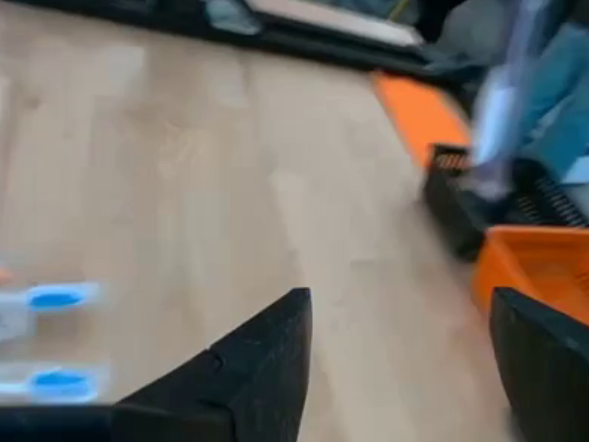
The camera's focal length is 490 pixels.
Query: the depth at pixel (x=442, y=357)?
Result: Pixel (x=442, y=357) sits about 0.342 m away.
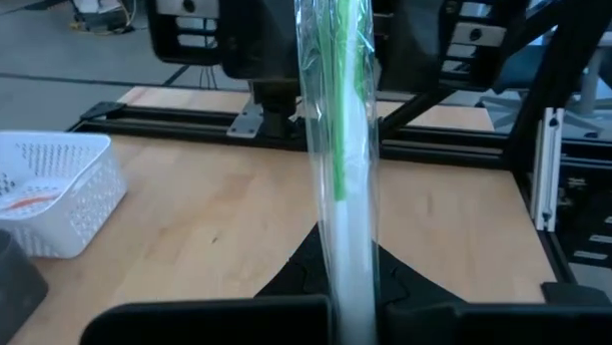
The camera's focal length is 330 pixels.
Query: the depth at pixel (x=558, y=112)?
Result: Pixel (x=558, y=112) sits about 0.400 m away.
